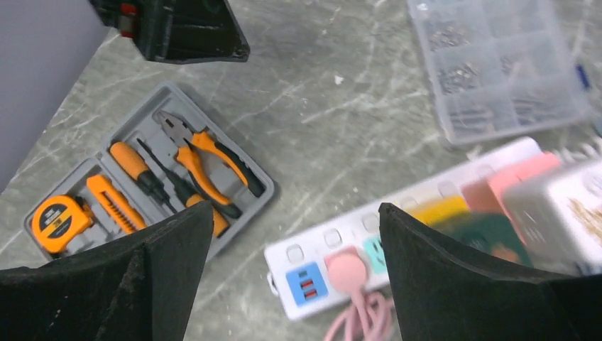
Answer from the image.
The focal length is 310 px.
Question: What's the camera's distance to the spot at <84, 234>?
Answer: 35.9 centimetres.

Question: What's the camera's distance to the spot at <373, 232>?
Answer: 31.0 centimetres.

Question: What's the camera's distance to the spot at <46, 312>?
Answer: 5.5 centimetres.

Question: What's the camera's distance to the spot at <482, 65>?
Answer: 35.6 centimetres.

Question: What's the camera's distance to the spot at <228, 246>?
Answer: 35.5 centimetres.

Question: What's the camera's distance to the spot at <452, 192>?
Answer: 30.7 centimetres.

